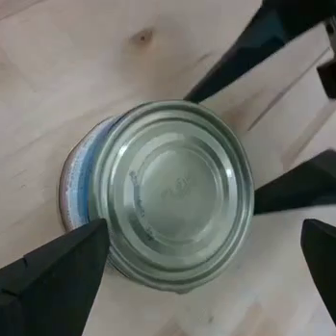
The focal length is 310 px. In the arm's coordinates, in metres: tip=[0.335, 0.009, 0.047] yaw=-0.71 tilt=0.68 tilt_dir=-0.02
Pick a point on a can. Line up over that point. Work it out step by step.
Can: at (166, 193)
Going straight down, the gripper lands at: (178, 226)
Offset right in the image ~ -0.005 m
Offset up in the image ~ 0.014 m
Image right, in the arm's axes = (cos(yaw), sin(yaw)) = (cos(-0.71), sin(-0.71)) = (0.758, -0.652)
Image up, in the arm's axes = (-sin(yaw), cos(yaw)) = (0.652, 0.758)
Move = offset right * image right + offset up * image up = -0.005 * (0.758, -0.652) + 0.014 * (0.652, 0.758) = (0.005, 0.014) m
New position = tip + move = (0.335, 0.009) + (0.005, 0.014) = (0.340, 0.023) m
Distance to move = sqrt(0.005**2 + 0.014**2) = 0.015 m
Lined up to begin with (within 0.02 m)? 0.015 < 0.02, so yes
